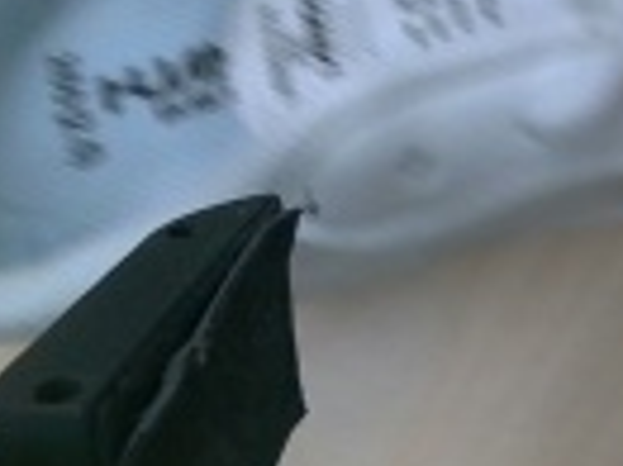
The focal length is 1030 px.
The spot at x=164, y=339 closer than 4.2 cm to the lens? No.
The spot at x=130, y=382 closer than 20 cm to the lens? Yes.
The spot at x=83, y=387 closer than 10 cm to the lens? Yes.
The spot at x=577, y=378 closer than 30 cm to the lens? Yes.
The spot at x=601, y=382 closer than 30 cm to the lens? Yes.
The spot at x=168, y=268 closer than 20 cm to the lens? Yes.
